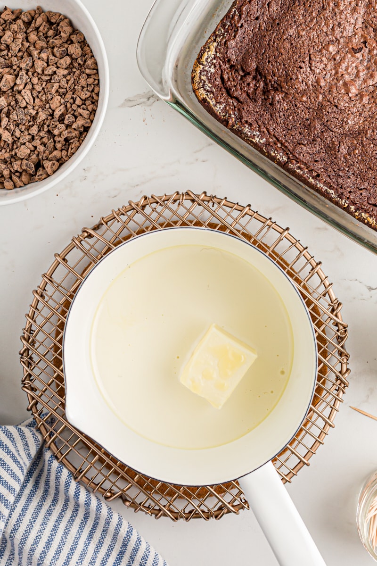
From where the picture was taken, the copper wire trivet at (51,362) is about 45 cm away.
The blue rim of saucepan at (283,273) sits 39 cm from the camera.
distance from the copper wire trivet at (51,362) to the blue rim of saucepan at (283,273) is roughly 18 cm
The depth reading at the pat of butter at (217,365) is 41 cm.
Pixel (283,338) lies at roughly 41 cm from the camera.
